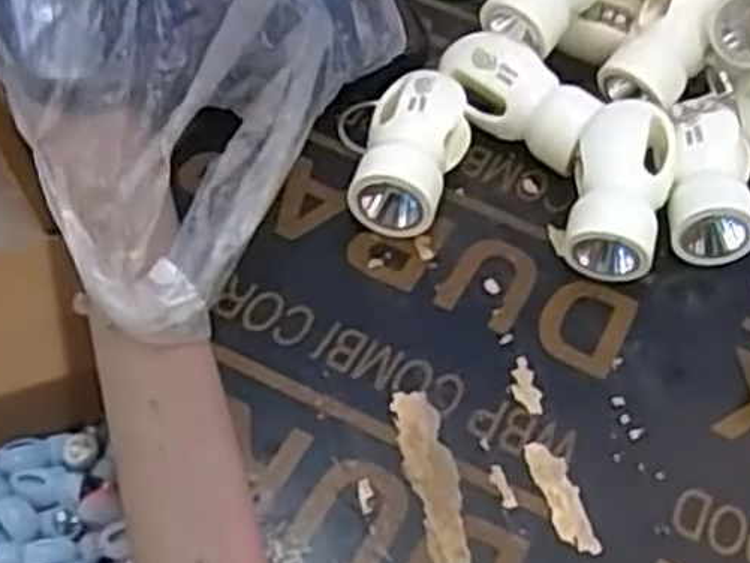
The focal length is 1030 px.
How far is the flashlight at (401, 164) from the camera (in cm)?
36.4
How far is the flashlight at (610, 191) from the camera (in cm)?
35.7
